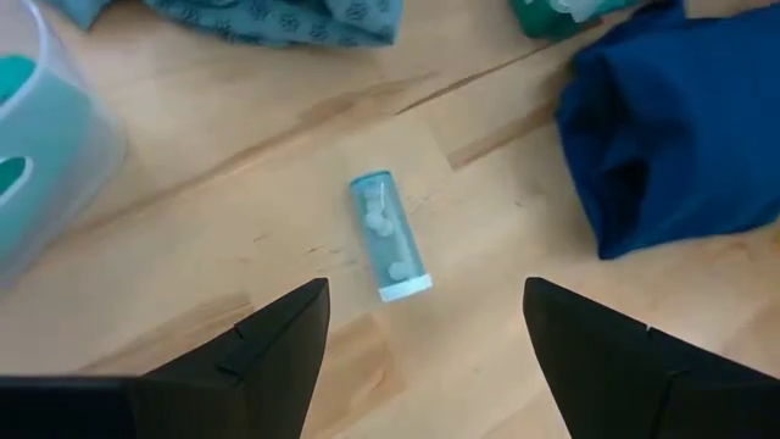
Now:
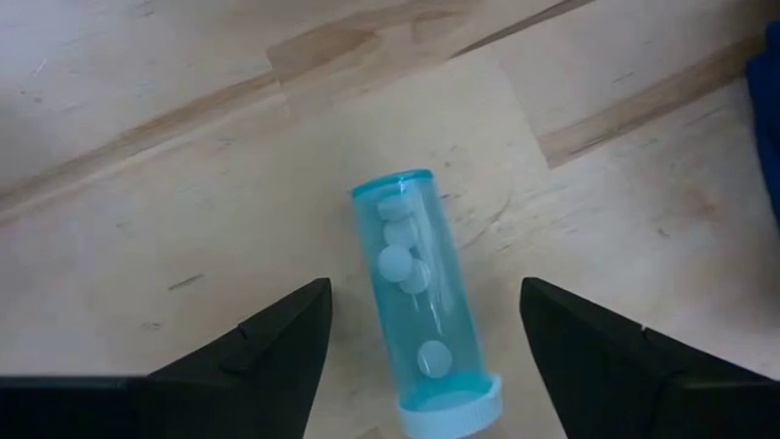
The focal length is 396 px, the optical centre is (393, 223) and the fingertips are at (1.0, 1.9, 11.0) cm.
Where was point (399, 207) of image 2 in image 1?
[374, 191]
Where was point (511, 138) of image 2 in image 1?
[431, 156]
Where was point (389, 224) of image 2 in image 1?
[369, 200]
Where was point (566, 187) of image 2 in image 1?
[463, 181]
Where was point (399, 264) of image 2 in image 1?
[375, 220]
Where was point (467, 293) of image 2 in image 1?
[413, 236]
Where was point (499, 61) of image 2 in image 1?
[423, 115]
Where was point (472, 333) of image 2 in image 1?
[417, 255]
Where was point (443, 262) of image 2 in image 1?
[398, 220]
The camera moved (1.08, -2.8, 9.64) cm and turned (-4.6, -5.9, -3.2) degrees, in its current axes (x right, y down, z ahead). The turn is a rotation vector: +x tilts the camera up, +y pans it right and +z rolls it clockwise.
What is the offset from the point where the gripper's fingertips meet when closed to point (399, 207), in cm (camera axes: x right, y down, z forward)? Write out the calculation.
Match in image 1: (374, 191)
Lens distortion: small
With the camera's turn undone = (374, 191) rotated by (4.6, 5.9, 3.2) degrees = (418, 159)
Parallax in y = 159 - 207 = -48 px
Pixels from centre = 159 - 223 = -64 px
Depth = (focal length * move down - pixels from centre * move ahead) / parallax = (396 * (-2.8) - (-64) * 9.64) / (-48) = (-1108.8 - (-616.96)) / (-48) = -491.84 / (-48) = 10.2 cm
Right of the camera = (x - centre x) * depth / focal length = (399 - 393) * 10.2 / 396 = 0.2 cm
Down from the camera = (y - centre y) * depth / focal length = (207 - 223) * 10.2 / 396 = -0.4 cm
From the fingertips = (right, down, depth) - fingertips = (0.2, -0.4, 10.2) - (1.0, 1.9, 11.0) = (-0.8, -2.3, -0.8) cm
Between the fingers? no
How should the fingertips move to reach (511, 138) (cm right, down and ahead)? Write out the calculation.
Match in image 1: (431, 156)
Lens distortion: small
With the camera's turn undone = (431, 156) rotated by (4.6, 5.9, 3.2) degrees = (478, 125)
Parallax in x = 478 - 511 = -33 px
Pixels from centre = 478 - 393 = 85 px
Depth = (focal length * move right - pixels from centre * move ahead) / parallax = (396 * 1.08 - 85 * 9.64) / (-33) = (427.68 - 819.4) / (-33) = -391.72 / (-33) = 11.9 cm
Right of the camera = (x - centre x) * depth / focal length = (511 - 393) * 11.9 / 396 = 3.5 cm
Down from the camera = (y - centre y) * depth / focal length = (138 - 223) * 11.9 / 396 = -2.6 cm
From the fingertips = (right, down, depth) - fingertips = (3.5, -2.6, 11.9) - (1.0, 1.9, 11.0) = (2.5, -4.5, 0.9) cm
Between the fingers? no
